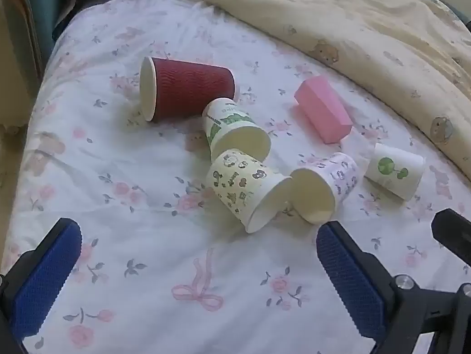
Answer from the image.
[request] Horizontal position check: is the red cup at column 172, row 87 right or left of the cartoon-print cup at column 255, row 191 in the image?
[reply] left
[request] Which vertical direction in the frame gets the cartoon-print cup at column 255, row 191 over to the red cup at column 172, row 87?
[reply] up
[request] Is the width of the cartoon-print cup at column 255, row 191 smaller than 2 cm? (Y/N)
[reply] N
